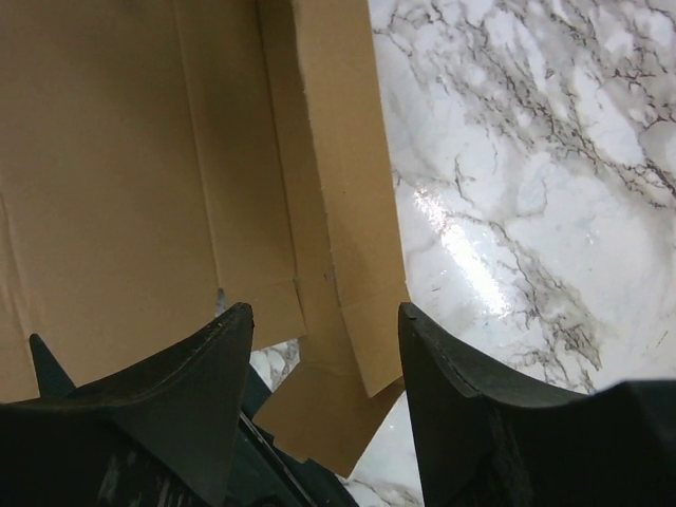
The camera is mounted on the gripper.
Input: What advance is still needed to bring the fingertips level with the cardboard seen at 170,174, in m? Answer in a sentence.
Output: It's 0.089 m.
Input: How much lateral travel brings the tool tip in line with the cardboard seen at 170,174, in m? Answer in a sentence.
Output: My estimate is 0.081 m left.
